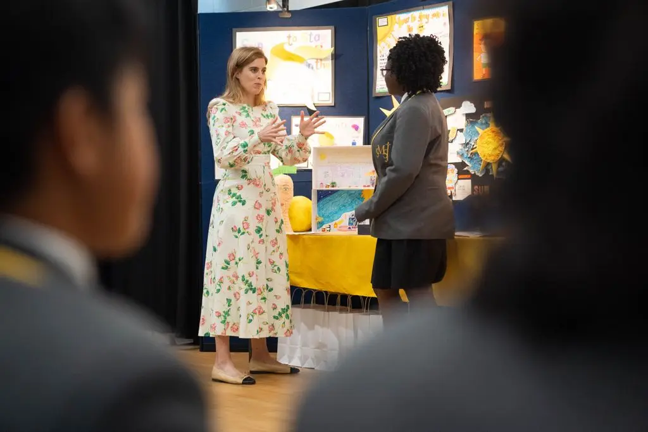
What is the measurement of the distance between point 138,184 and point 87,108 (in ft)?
0.23

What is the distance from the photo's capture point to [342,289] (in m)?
3.57

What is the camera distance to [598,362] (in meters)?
0.33

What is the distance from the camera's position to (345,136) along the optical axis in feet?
14.6

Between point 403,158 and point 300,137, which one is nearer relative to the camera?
point 403,158

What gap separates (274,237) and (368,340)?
3.26 metres

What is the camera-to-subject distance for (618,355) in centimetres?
34

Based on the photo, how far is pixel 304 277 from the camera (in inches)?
152

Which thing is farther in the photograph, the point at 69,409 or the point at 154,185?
the point at 154,185

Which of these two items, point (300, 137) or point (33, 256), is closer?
point (33, 256)

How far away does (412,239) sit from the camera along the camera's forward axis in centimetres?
269

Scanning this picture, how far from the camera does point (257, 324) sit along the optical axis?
353 centimetres

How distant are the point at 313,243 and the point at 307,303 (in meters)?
0.87

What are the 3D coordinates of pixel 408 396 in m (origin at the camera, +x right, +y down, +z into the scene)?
(0.04, 0.08, 0.32)

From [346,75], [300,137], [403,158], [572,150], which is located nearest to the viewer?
[572,150]

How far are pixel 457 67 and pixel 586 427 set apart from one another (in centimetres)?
378

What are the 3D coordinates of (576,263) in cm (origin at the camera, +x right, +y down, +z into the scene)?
(11, 2, 34)

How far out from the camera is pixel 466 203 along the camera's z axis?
0.46 meters

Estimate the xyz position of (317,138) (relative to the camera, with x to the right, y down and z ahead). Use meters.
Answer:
(-0.04, -0.46, 4.47)

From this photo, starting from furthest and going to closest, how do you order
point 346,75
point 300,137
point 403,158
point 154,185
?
1. point 346,75
2. point 300,137
3. point 403,158
4. point 154,185

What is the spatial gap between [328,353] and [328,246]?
571mm

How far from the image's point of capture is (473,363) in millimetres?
332

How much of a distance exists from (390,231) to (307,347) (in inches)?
54.6
